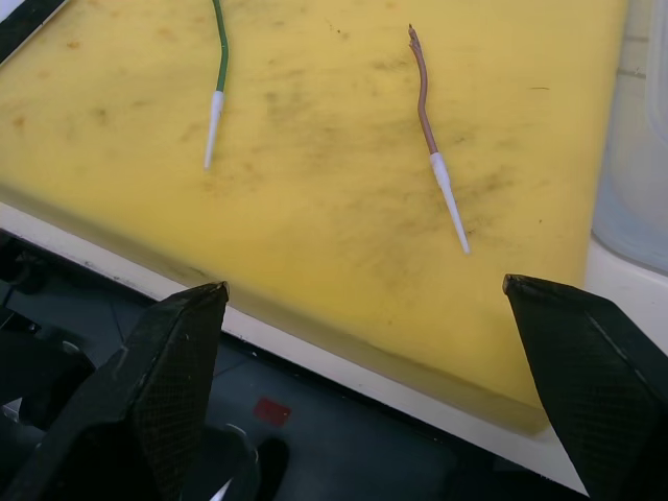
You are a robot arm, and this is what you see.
What's the depth of the yellow mat at <312, 240> in this frame?
[A] 0.104 m [B] 0.149 m
[B]
i need the depth for point <486, 218>
[A] 0.268 m [B] 0.151 m
[B]
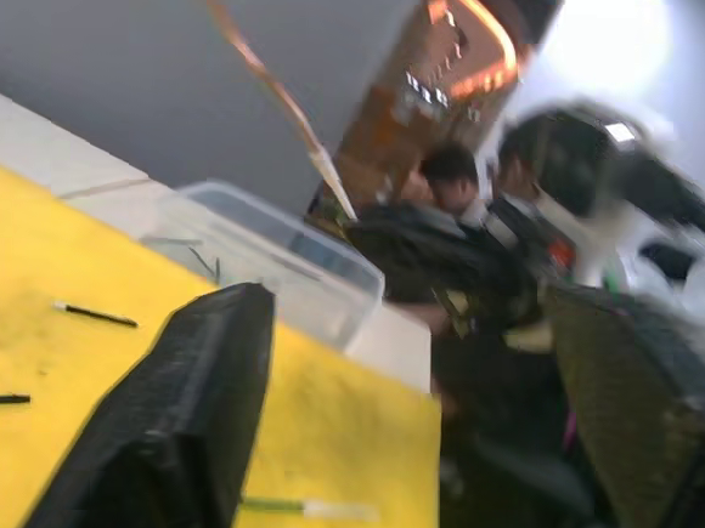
What's the depth of point <700, 353> in this frame?
[A] 0.180 m [B] 0.103 m [C] 0.059 m
[C]
i need the depth for point <372, 418>
[A] 0.340 m [B] 0.242 m
[A]
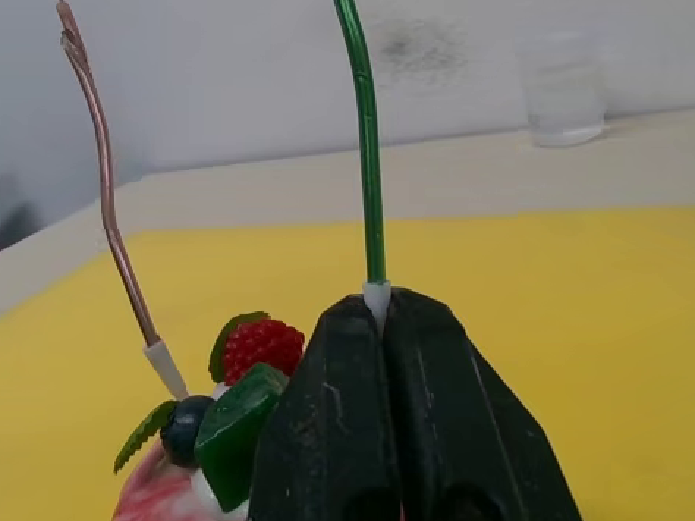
What's the depth of point <263, 509> in this frame?
[A] 0.028 m [B] 0.061 m
[B]
i need the depth for the green candle at <358, 62>
[A] 0.094 m [B] 0.050 m [C] 0.178 m
[A]
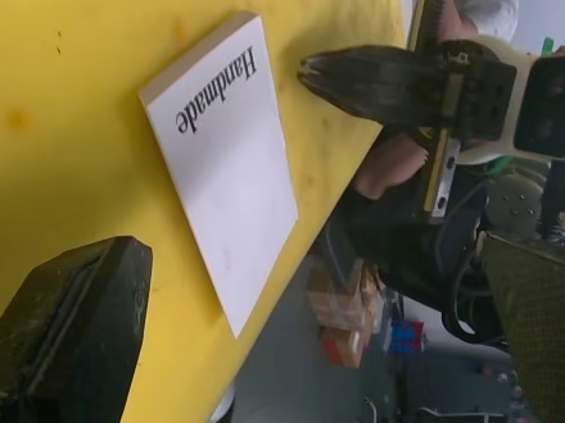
What's the depth of point <141, 18> in this frame?
[A] 0.129 m [B] 0.065 m [C] 0.032 m [D] 0.257 m
[A]
i need the depth for the matchbox at <222, 165>
[A] 0.088 m [B] 0.159 m
[B]
